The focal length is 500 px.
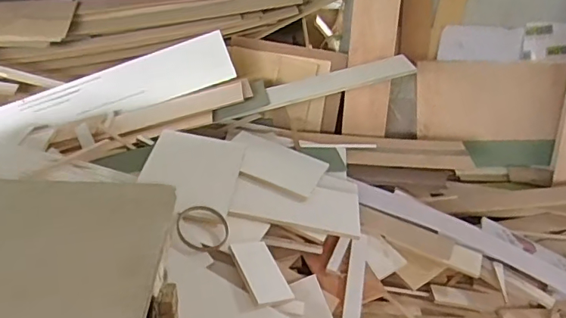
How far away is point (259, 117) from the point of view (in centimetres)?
231.3

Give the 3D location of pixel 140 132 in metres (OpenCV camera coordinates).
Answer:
(-0.551, -0.101, 1.925)

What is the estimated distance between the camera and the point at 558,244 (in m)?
2.099

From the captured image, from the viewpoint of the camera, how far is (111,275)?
0.783m

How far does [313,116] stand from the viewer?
229.6cm

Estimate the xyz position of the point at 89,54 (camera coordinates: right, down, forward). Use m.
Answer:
(-0.894, -0.481, 2.304)

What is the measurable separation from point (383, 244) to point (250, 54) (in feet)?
3.681

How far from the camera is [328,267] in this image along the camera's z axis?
163.6 centimetres

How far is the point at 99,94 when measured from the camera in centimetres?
208.8

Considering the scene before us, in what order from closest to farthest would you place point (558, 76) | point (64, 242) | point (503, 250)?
1. point (64, 242)
2. point (503, 250)
3. point (558, 76)

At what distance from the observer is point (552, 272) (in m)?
1.873

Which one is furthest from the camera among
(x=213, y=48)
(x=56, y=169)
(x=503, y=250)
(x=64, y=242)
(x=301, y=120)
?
(x=301, y=120)

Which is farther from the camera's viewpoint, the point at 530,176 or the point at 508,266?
the point at 530,176

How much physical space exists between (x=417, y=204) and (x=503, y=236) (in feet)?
1.131

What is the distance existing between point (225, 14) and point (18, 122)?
3.371 feet

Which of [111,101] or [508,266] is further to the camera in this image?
[111,101]

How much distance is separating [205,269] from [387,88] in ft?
4.088

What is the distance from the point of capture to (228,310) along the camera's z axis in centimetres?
131.6

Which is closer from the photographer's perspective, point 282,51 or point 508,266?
point 508,266

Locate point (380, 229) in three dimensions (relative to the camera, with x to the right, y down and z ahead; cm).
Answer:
(34.7, 24.8, 176.3)

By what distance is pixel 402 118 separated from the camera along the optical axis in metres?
2.569

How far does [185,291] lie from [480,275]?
1046 millimetres

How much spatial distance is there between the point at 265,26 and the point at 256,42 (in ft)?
0.282
